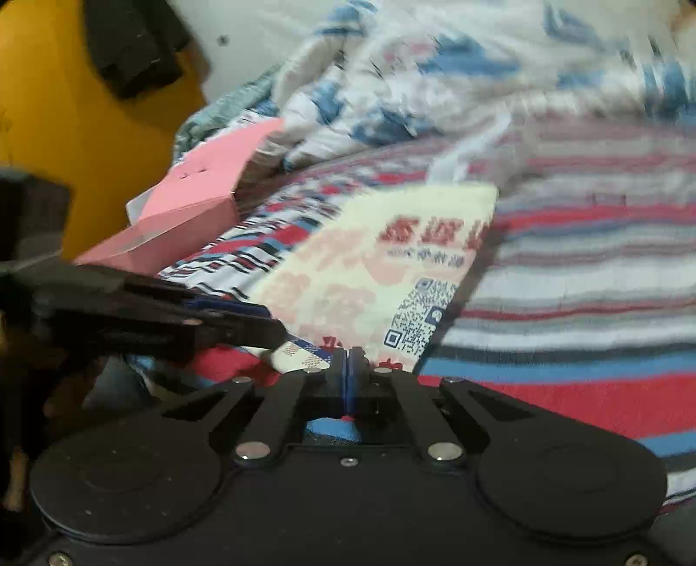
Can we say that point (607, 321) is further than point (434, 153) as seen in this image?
No

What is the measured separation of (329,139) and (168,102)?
4.429 ft

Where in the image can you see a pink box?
(192, 218)

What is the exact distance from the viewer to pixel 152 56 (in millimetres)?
1047

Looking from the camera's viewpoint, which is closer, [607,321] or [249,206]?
[607,321]

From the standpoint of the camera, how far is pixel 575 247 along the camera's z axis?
179 millimetres

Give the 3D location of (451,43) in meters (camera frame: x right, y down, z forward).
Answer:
(0.252, -0.590, 0.616)

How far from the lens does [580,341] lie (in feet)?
0.423

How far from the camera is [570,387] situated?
11.6 cm

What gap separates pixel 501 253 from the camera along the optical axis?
202 millimetres

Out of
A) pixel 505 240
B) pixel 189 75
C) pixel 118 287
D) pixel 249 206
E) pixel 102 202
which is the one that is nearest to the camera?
pixel 118 287

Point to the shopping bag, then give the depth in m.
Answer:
[383,279], 0.201 m

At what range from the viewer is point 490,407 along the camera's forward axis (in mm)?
75

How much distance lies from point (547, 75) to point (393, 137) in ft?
1.346

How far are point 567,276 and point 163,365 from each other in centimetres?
28.7

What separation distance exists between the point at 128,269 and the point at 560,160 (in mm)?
569

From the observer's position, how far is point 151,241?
37.4cm

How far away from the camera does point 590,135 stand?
0.377m

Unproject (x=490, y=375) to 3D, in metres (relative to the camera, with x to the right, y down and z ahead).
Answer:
(0.066, 0.044, 0.138)
